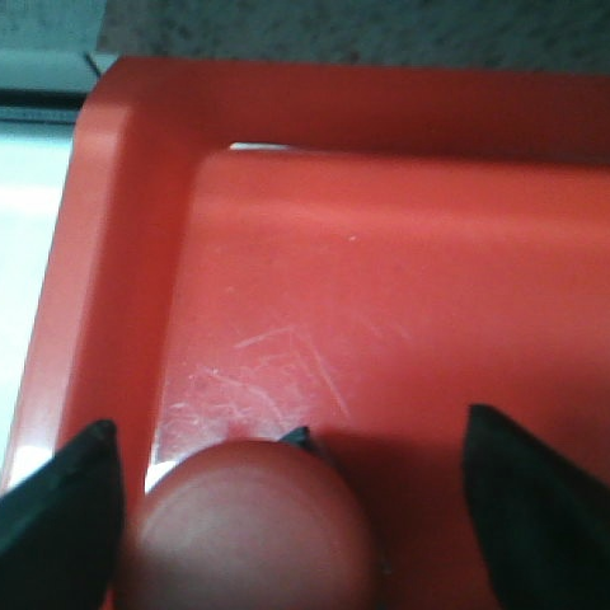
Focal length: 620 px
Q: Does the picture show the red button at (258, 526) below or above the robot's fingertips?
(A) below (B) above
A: A
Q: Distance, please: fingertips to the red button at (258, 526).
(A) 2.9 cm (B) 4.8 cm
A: A
